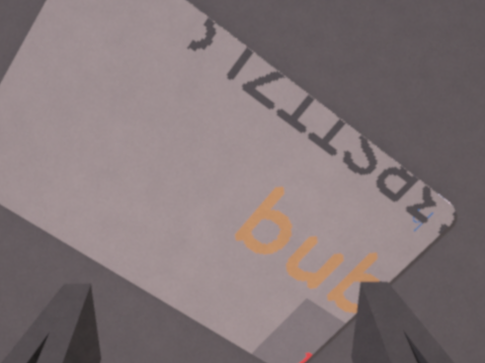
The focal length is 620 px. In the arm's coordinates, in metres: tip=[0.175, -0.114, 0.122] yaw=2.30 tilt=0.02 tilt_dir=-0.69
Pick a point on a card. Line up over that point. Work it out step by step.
Card: pixel (194, 168)
Going straight down, the gripper lands at: (229, 210)
Error right in the picture ~ -0.006 m
Error up in the picture ~ 0.010 m
Picture right, in the arm's axes = (cos(yaw), sin(yaw)) = (cos(2.30), sin(2.30)) = (-0.666, 0.746)
Picture up, in the arm's axes = (-sin(yaw), cos(yaw)) = (-0.746, -0.666)
Move = error right * picture right + error up * picture up = -0.006 * (-0.666, 0.746) + 0.010 * (-0.746, -0.666) = (-0.003, -0.011) m
New position = tip + move = (0.175, -0.114) + (-0.003, -0.011) = (0.172, -0.125) m
Length of the move = sqrt((-0.003)**2 + (-0.011)**2) = 0.011 m
Lined up before the move (within 0.02 m)? 0.011 < 0.02, so yes
